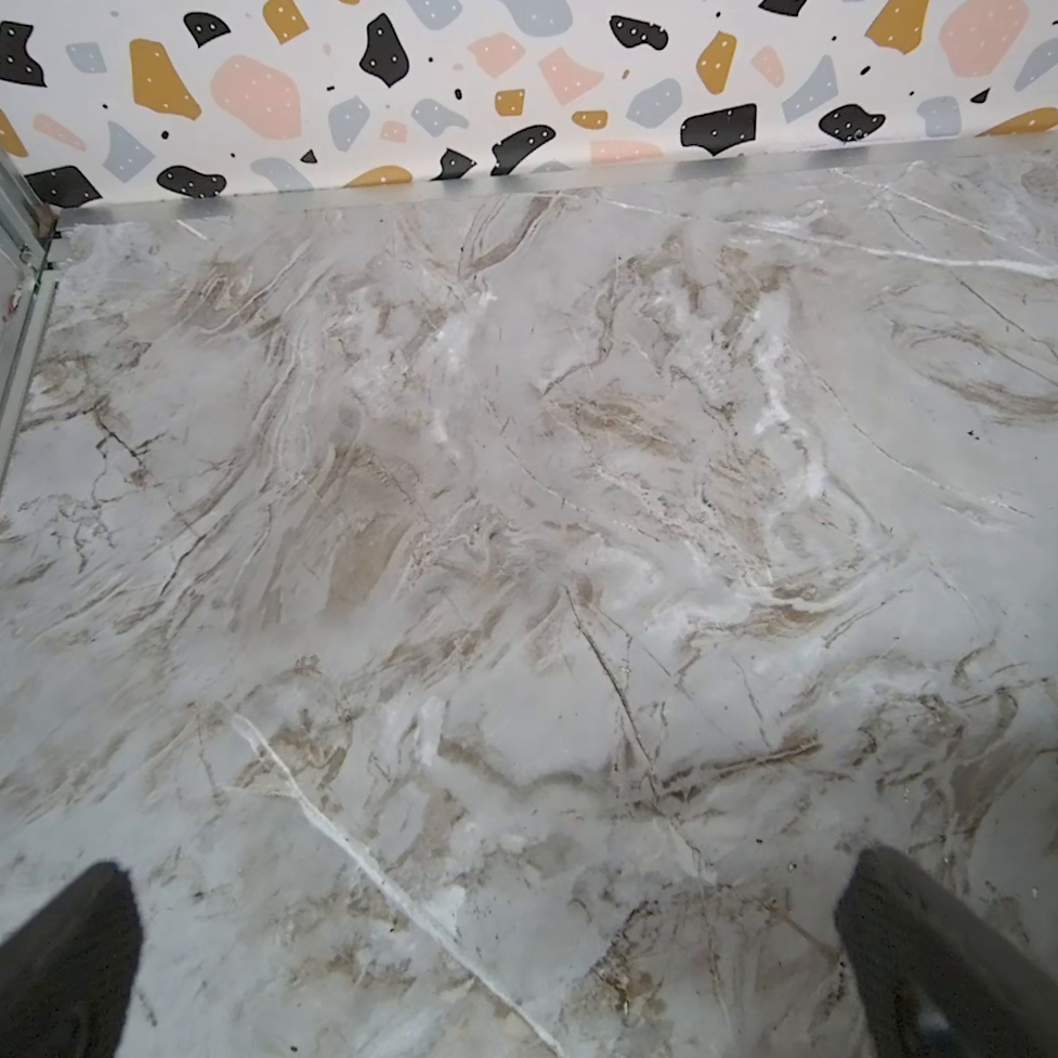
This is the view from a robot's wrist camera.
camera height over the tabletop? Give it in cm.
roughly 36.7 cm
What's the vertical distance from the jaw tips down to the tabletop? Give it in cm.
roughly 26.1 cm
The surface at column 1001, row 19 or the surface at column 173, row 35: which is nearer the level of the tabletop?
the surface at column 1001, row 19
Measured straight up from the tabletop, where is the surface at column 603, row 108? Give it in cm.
roughly 2.6 cm
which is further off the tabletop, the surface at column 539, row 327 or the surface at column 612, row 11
the surface at column 612, row 11
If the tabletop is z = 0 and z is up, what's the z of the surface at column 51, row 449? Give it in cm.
roughly 0.0 cm
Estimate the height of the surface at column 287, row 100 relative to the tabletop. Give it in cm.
roughly 5.1 cm
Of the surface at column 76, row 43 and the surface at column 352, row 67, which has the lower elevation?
the surface at column 352, row 67
